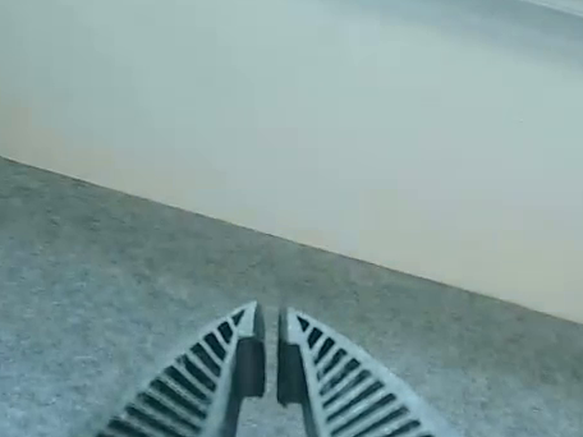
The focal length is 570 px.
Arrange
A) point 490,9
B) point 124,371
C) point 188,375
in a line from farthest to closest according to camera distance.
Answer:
point 490,9 → point 124,371 → point 188,375

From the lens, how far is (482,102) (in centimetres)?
43.8

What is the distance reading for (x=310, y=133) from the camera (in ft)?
1.571

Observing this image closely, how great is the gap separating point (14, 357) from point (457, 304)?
33.8cm

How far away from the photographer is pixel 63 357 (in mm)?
346

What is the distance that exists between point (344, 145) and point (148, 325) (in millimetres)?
211

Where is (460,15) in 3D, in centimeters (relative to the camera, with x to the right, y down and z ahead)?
(12.3, -14.7, 41.4)

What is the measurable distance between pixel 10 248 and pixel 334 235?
0.258m

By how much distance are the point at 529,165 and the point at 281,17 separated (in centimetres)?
22.7

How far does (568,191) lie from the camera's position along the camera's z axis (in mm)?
454

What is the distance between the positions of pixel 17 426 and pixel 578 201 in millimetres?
418

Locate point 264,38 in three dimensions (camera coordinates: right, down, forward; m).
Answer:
(-0.022, -0.141, 0.452)

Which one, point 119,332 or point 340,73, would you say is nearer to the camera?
point 119,332

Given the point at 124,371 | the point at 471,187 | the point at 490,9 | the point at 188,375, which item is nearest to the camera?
the point at 188,375

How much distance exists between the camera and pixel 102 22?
47.4 cm

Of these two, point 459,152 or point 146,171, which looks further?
point 146,171

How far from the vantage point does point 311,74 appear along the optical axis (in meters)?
0.456

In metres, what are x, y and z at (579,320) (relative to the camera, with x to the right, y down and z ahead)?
(0.254, 0.090, 0.503)

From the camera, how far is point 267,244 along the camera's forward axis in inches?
20.27

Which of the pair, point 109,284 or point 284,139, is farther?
point 284,139

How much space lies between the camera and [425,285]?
50.8 cm

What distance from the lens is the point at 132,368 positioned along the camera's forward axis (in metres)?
0.350

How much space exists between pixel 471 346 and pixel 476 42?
9.07 inches
